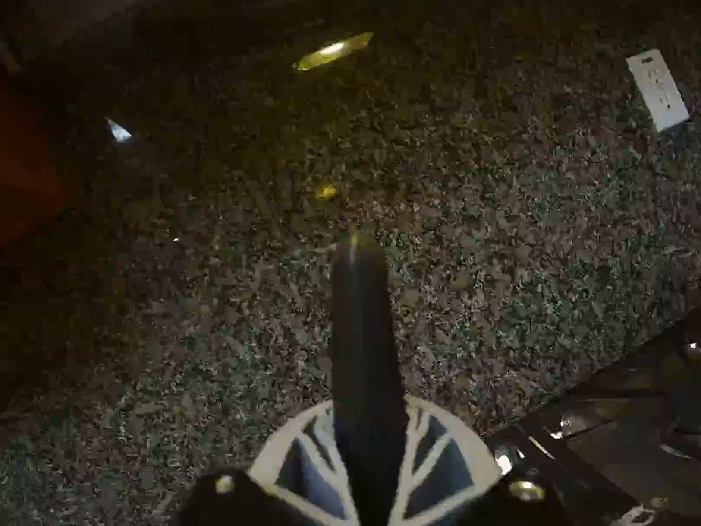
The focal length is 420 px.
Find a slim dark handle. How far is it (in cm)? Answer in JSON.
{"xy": [370, 417], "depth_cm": 9.9}
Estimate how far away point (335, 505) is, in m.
0.08
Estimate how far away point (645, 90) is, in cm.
53.5
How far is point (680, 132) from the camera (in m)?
0.55
